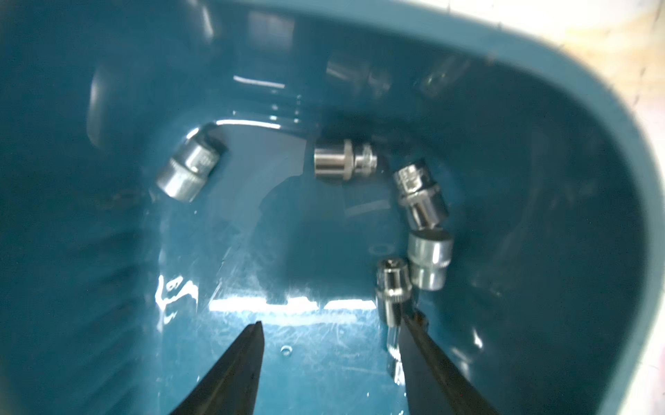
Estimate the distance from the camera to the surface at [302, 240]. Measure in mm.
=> about 113 mm
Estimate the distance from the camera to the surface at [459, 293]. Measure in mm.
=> about 107 mm
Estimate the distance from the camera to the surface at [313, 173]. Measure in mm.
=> about 107 mm
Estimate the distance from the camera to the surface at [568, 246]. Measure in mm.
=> about 63 mm
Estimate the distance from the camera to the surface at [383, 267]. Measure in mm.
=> about 107 mm
